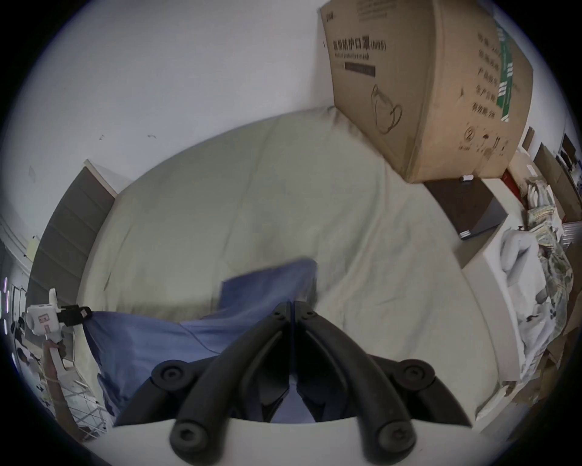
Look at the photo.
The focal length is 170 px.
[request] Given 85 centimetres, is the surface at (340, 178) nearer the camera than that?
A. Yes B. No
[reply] A
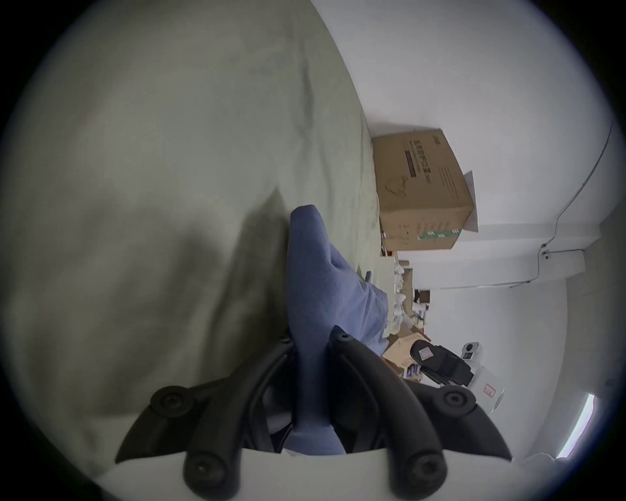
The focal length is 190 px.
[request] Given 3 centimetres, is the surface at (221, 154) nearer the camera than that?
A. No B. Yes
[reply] A
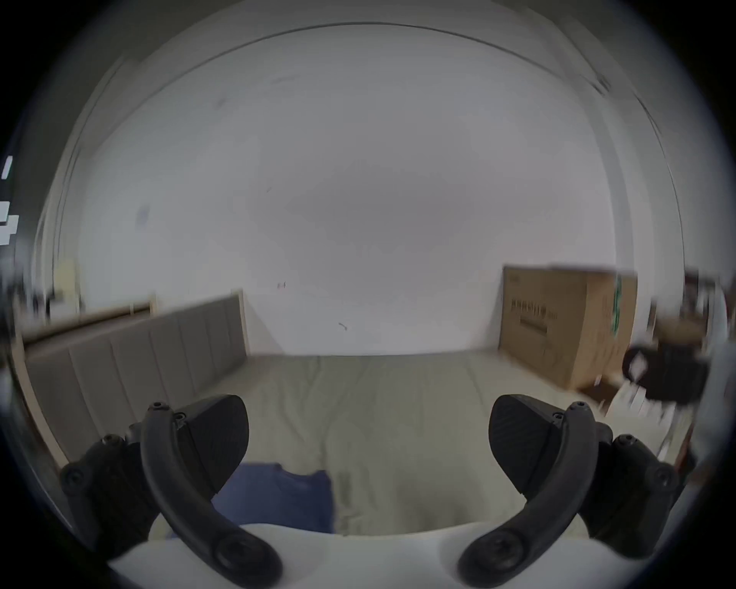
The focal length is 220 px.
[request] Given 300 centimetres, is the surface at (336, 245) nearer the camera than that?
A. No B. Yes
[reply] B
